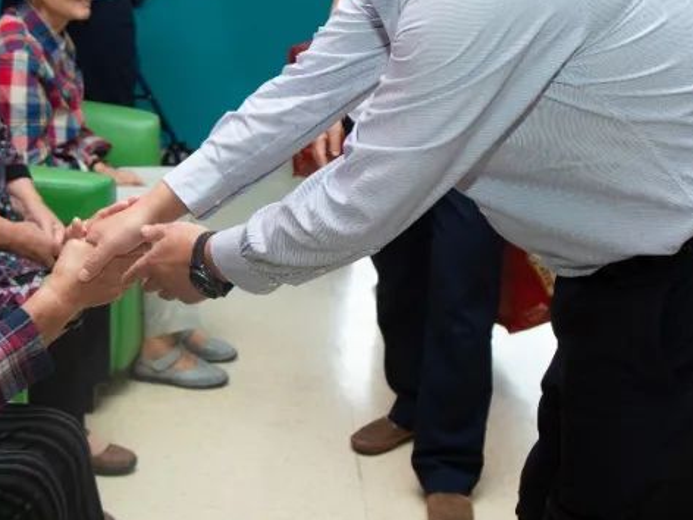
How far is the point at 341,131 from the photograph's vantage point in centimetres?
299

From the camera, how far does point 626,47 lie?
136 centimetres

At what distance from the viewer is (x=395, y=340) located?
3.02m

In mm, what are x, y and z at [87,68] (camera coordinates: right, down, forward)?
(-851, -629, 4327)

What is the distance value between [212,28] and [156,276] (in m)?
3.92

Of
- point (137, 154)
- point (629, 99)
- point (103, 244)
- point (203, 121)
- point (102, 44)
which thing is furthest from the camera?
point (203, 121)

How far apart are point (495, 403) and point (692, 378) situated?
1.90 meters

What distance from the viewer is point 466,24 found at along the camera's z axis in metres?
1.27

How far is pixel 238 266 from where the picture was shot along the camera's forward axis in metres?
1.63

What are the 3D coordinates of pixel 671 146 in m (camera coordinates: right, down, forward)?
(0.35, -0.12, 1.41)

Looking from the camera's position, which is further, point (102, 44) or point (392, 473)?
point (102, 44)

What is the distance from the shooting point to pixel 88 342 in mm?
2870

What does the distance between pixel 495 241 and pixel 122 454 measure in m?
0.93

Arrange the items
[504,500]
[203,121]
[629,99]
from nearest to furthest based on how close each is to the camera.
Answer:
[629,99] < [504,500] < [203,121]

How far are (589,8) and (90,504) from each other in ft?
3.76

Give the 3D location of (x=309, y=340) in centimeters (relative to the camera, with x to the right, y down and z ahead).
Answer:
(-10, 22, 371)

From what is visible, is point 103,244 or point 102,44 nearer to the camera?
point 103,244

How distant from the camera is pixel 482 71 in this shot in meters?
1.29

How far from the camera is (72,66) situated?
326 centimetres

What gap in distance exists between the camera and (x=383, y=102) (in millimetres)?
1378

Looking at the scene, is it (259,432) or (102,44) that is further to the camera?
(102,44)

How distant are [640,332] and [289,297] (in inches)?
102

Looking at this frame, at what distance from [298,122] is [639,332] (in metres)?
0.67
